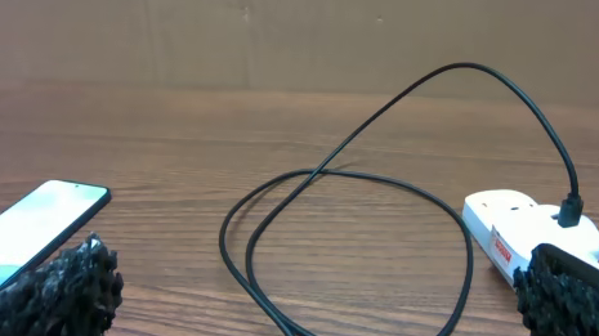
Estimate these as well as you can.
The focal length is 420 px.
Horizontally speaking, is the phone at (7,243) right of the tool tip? No
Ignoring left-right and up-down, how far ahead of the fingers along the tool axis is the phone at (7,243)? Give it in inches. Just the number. 7
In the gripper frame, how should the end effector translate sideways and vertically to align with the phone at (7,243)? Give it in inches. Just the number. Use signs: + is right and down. (-10, 7)
